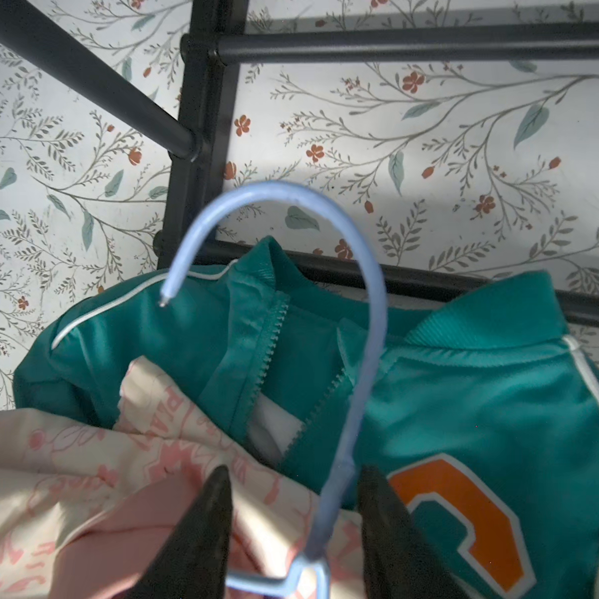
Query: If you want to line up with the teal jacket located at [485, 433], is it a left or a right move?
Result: right
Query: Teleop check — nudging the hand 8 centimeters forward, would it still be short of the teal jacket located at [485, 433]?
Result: No.
